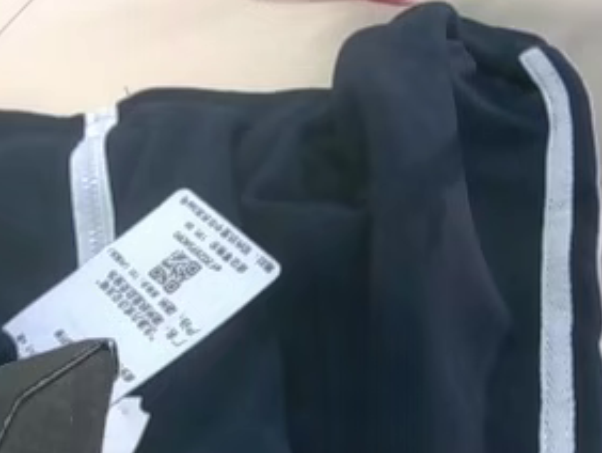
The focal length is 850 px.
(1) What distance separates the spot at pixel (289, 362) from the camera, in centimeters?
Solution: The spot at pixel (289, 362) sits about 23.0 centimeters away.
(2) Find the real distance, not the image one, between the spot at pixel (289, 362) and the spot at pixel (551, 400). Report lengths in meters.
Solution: They're about 0.071 meters apart.
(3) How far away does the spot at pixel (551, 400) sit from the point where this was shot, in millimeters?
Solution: Close to 219 millimeters.
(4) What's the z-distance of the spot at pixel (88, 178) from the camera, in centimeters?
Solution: The camera is 31.1 centimeters from the spot at pixel (88, 178).
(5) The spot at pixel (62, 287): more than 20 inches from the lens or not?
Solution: no
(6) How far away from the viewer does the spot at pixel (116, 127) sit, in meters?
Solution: Close to 0.343 meters.
